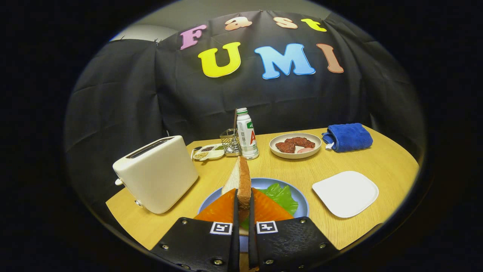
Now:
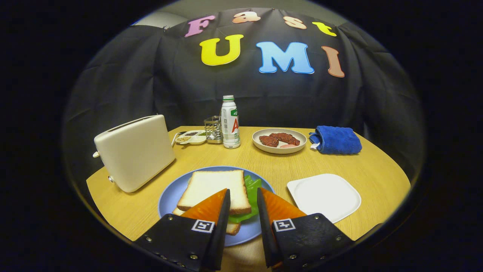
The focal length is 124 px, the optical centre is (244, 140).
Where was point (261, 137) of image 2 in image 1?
[277, 144]
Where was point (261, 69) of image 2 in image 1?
[264, 76]
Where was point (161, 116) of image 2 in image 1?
[180, 137]
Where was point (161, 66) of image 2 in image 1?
[163, 83]
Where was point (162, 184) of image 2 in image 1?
[191, 202]
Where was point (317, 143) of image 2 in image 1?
[332, 143]
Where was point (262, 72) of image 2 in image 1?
[266, 78]
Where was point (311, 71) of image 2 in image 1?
[313, 71]
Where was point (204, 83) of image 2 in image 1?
[210, 96]
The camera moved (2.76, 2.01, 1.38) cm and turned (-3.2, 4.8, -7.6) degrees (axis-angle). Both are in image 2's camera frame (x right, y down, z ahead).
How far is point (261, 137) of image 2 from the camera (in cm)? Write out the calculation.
In image 1: (277, 144)
Lens distortion: small
With the camera's turn undone = (277, 144) rotated by (3.2, -4.8, 7.6) degrees = (266, 141)
Disparity in x = 266 - 261 = 5 px, too small to triangulate
Depth ≈ 49.5 cm
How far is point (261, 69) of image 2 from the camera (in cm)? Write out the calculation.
In image 1: (264, 76)
Lens distortion: too large to triangulate
Depth ≈ 63.9 cm
